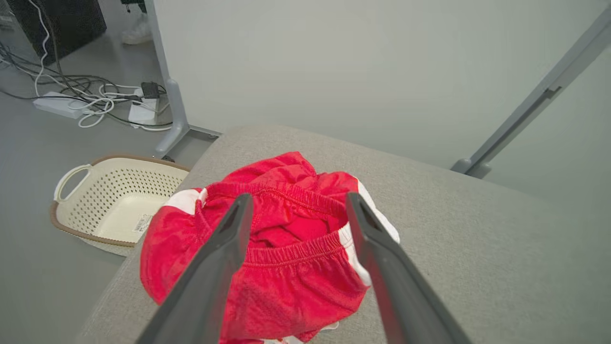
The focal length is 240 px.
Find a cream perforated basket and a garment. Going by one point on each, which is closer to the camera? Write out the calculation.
Cream perforated basket: pixel (107, 209), depth ≈ 62.2 cm
Garment: pixel (300, 282), depth ≈ 19.2 cm
Depths: 19.2 < 62.2
Closer: garment
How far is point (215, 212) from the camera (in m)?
0.241
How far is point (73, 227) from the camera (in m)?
0.522
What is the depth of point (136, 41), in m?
1.449
